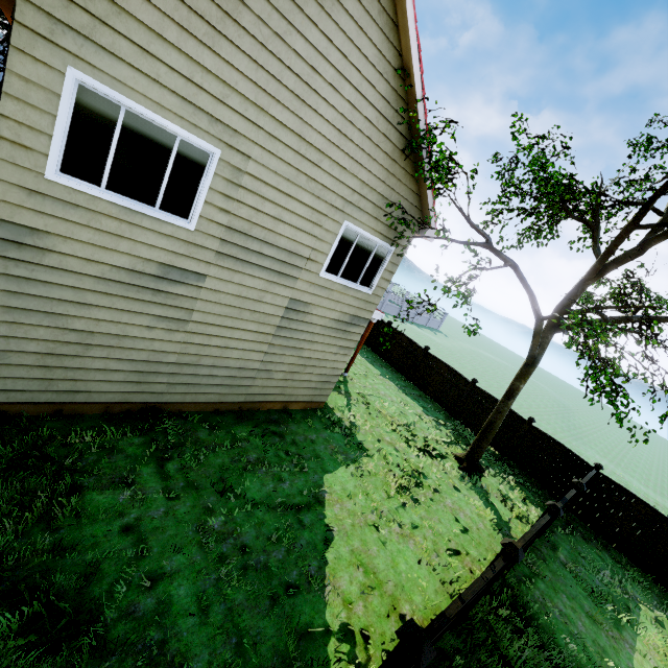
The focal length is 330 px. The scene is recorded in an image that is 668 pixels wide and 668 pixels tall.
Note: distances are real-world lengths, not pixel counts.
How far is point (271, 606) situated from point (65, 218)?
20.8 ft

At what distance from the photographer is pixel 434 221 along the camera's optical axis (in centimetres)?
823

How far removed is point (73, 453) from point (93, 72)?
563cm

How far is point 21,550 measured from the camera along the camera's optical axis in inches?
160

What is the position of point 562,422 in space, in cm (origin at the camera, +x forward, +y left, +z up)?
(2702, -1845, -713)

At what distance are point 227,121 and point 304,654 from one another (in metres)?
7.87

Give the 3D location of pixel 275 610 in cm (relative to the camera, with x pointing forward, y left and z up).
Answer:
(481, 85, -398)

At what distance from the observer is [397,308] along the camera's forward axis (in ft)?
126

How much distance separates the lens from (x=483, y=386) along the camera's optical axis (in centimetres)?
2483

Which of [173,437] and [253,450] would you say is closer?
[173,437]

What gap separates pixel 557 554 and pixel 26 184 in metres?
14.1

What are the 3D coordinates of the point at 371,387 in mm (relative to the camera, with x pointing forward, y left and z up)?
(14344, -1591, -2308)

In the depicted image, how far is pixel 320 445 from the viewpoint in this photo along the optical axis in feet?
29.4

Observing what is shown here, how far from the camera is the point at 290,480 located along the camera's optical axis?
7.29 metres

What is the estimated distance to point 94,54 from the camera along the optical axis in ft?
13.7

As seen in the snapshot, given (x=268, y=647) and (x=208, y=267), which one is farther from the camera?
(x=208, y=267)

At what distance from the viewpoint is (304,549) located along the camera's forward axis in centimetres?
593

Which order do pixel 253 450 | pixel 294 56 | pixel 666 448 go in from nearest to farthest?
pixel 294 56
pixel 253 450
pixel 666 448

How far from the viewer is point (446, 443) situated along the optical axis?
1276 centimetres

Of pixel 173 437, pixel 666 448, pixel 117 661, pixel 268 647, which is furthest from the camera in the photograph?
pixel 666 448

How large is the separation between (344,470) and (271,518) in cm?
268

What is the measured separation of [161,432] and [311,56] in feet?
24.5
